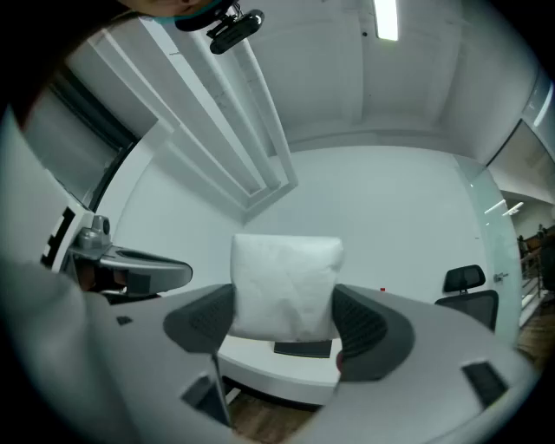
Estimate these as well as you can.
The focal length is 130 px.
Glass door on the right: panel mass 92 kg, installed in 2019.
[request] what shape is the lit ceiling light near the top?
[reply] A long, thin rectangle
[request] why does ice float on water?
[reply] Ice is less dense than liquid water because its molecules spread out when it freezes.
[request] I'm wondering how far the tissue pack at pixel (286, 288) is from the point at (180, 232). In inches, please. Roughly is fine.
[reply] 35 in.
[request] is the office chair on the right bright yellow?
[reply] No, it's black.
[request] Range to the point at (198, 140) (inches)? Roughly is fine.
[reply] 32 in.
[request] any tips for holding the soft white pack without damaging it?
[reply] Grip it lightly on both sides so it doesn't get crushed.
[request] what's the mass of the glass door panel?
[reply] The glass door panel has a mass of 92 kg.
